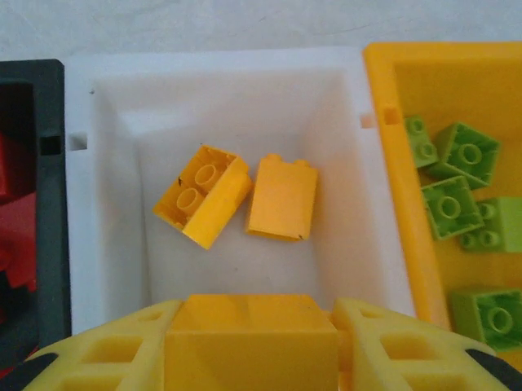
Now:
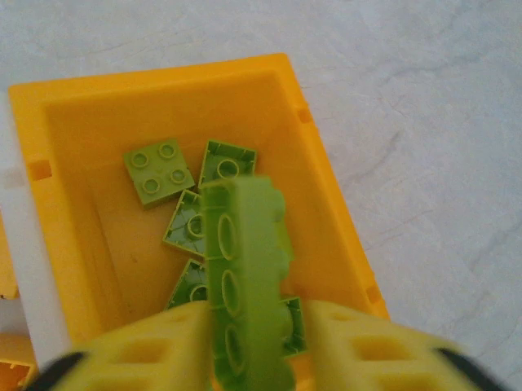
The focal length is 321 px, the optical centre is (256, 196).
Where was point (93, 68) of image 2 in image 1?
[339, 45]
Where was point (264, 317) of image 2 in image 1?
out of view
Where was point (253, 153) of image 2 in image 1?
[496, 144]
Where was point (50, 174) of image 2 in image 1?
[396, 121]
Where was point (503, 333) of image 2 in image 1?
out of view
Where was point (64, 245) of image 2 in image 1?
[407, 183]
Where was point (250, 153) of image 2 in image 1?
[493, 143]
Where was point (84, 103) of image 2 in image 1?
[418, 65]
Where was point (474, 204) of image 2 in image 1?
out of view
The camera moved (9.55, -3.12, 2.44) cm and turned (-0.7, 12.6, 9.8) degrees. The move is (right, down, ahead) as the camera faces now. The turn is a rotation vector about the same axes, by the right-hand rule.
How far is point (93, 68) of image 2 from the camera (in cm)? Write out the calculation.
Same point in image 1: (339, 45)
Lens distortion: small
Without the rotation = (339, 45) rotated by (0.7, -12.6, -9.8) degrees = (241, 38)
Disparity in x = 241 − 93 = 148 px
Pixels from centre = 241 − 256 = -15 px
Depth = (focal length × move right − pixels from centre × move ahead) / disparity = (321 × 9.55 − (-15) × 2.44) / 148 = (3065.55 − (-36.6)) / 148 = 3102.15 / 148 = 21.0 cm
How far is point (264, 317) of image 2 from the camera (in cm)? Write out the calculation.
Same point in image 1: out of view, so can't triangulate
Depth ≈ 7.2 cm
